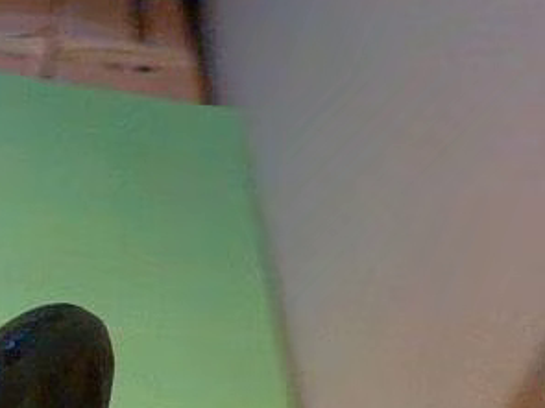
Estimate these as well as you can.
- So how far away from us is the surface at (82, 327) in this picture (millimeters)?
- Approximately 94 mm.
- So how far away from us is the surface at (279, 320) in this picture (millimeters)?
- Approximately 488 mm.
- So how far away from us is the surface at (250, 222) in this picture (millimeters)?
- Approximately 564 mm.
- So how far away from us is the surface at (237, 340) in this picture (millimeters)?
- Approximately 462 mm.
- So how far away from us is the surface at (60, 353) in this picture (millimeters)?
- Approximately 86 mm.
- So how far away from us is the surface at (36, 384) in this picture (millimeters)?
- Approximately 78 mm.
- Looking at this photo, what's the depth of the surface at (241, 167) (millimeters)?
- Somewhere near 625 mm.
